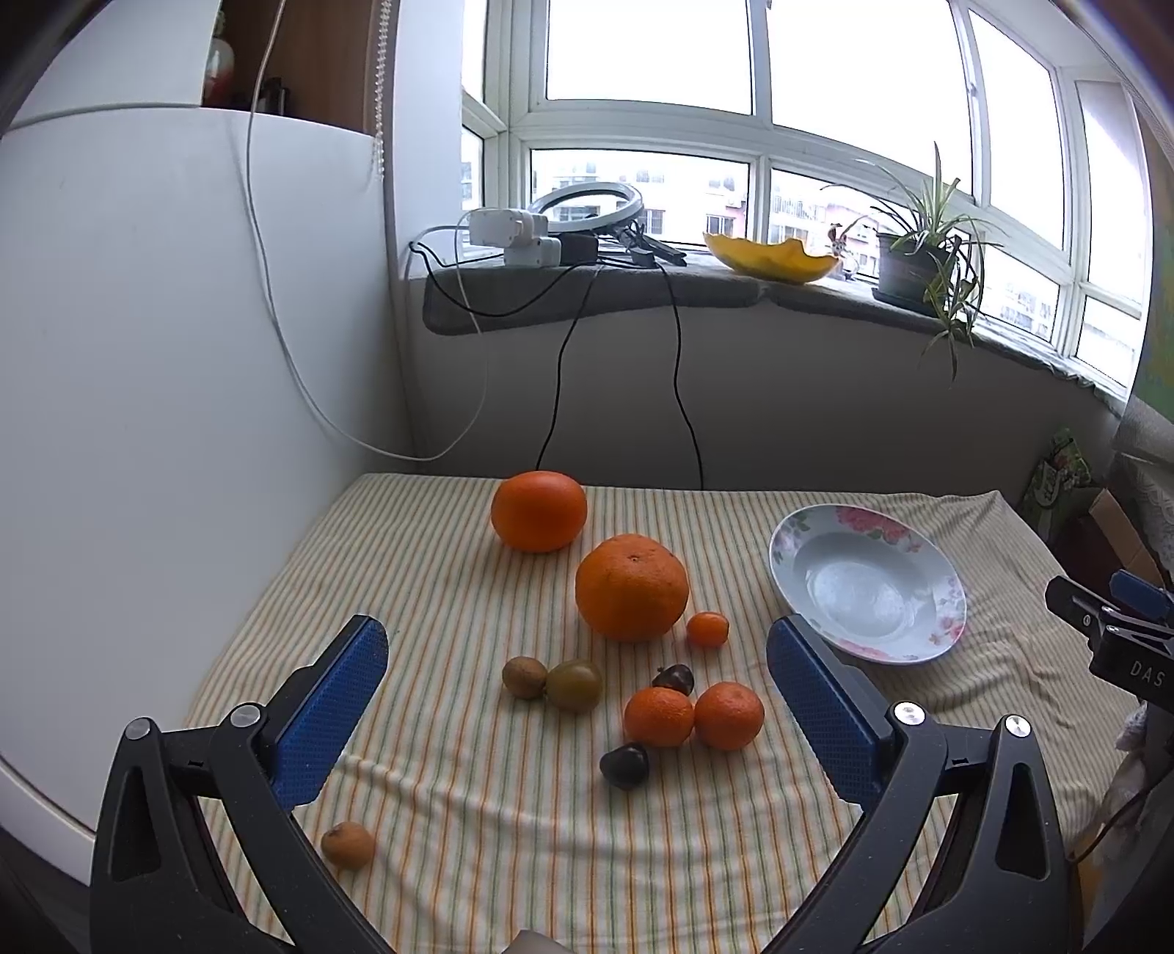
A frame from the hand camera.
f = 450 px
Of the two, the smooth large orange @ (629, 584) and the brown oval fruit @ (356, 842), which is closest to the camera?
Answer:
brown oval fruit
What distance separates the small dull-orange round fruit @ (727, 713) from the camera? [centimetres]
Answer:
20.4
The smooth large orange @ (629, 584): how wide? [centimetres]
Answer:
7.0
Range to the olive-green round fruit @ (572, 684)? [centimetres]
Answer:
23.3
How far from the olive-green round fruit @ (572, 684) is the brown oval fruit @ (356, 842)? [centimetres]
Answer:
14.8
